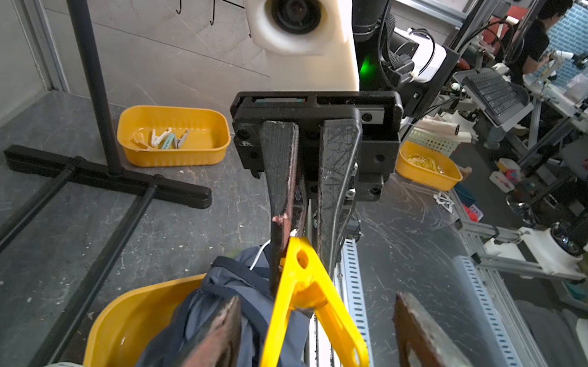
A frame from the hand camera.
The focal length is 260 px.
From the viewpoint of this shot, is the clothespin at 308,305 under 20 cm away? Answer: Yep.
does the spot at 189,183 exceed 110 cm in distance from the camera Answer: Nope.
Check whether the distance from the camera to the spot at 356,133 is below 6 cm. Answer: Nope.
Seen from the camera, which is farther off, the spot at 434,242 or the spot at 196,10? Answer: spot at 434,242
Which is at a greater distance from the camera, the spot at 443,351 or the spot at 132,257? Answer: spot at 132,257
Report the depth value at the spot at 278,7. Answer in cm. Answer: 8.6
